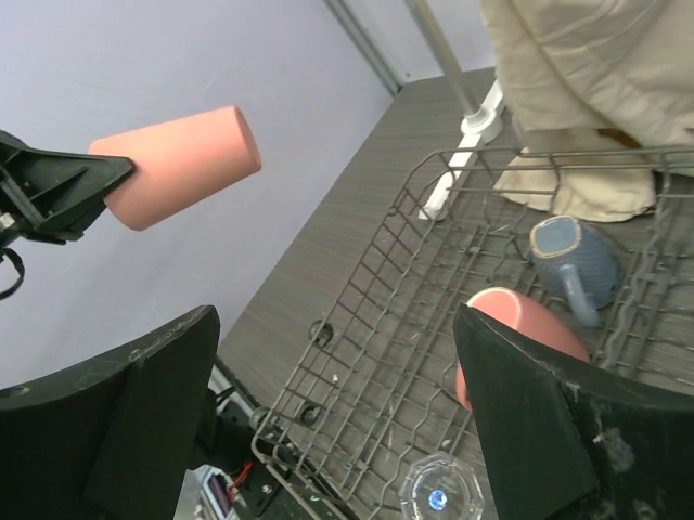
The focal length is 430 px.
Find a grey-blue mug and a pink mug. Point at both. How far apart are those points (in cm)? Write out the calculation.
Grey-blue mug: at (577, 265), depth ≈ 36.2 cm
Pink mug: at (506, 306), depth ≈ 34.0 cm
Offset across the image ≈ 7.6 cm
Depth offset = 36.2 − 34.0 = 2.2 cm
Straight-line distance = √(offset across the image² + depth offset²) = √(7.6² + 2.2²) = 7.9 cm
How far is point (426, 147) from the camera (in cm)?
74.5
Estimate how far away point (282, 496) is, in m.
0.516
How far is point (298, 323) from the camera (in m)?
0.699
